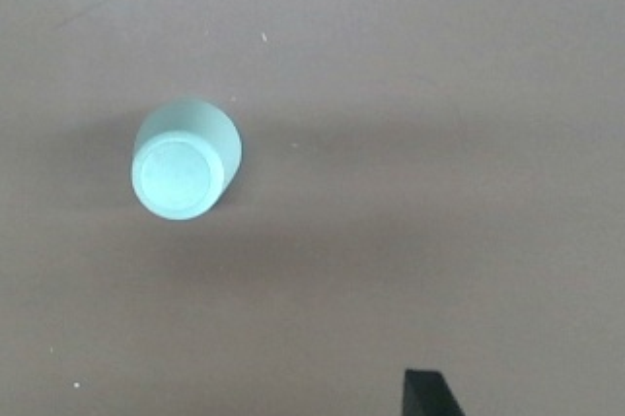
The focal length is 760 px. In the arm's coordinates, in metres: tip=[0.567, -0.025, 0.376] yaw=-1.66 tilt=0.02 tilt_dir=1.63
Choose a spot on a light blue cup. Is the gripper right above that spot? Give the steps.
Light blue cup: pixel (187, 148)
Spot straight below the gripper: (227, 144)
Gap right in the image ≈ -0.023 m
Gap up in the image ≈ 0.004 m
Image right, in the arm's axes = (cos(yaw), sin(yaw)) = (cos(-1.66), sin(-1.66)) = (-0.089, -0.996)
Image up, in the arm's axes = (-sin(yaw), cos(yaw)) = (0.996, -0.089)
Move = gap right * image right + gap up * image up = -0.023 * (-0.089, -0.996) + 0.004 * (0.996, -0.089) = (0.006, 0.023) m
Target = tip + move = (0.567, -0.025) + (0.006, 0.023) = (0.573, -0.002) m
Distance to move = sqrt(0.006^2 + 0.023^2) = 0.024 m
Lined up (within 0.02 m)? 0.024 >= 0.02, so no
